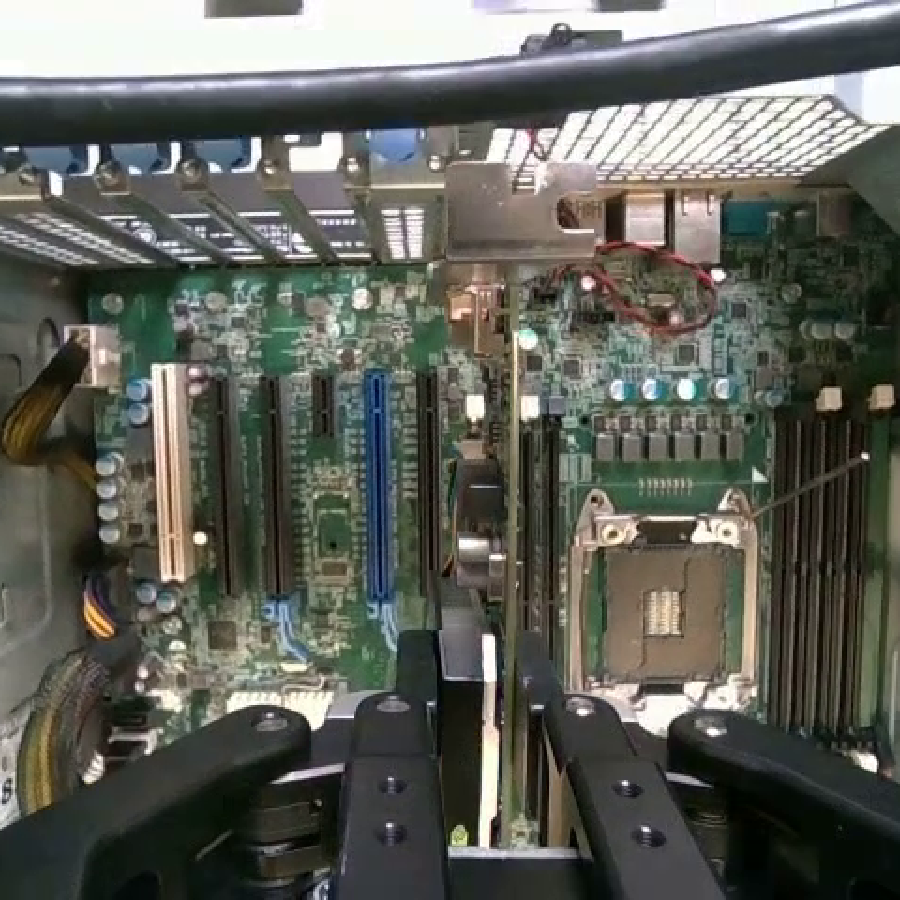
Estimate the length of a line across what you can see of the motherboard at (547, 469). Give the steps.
Actual size ≈ 31.5 cm
Edge pixels: (99, 474), (883, 467)
Size in pixels = sqrt((883 - 99)^2 + (474 - 467)^2) = 784 px
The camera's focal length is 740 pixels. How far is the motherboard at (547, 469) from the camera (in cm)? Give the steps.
Distance from the camera = focal length * actual size / size in pixels = 740 * 31.5 / 784 = 29.7 cm
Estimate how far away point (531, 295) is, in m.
0.292
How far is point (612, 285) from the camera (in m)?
0.289
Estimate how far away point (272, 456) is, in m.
0.293
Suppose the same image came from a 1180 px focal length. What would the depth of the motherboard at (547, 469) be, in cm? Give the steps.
Distance from the camera = focal length * actual size / size in pixels = 1180 * 31.5 / 784 = 47.4 cm
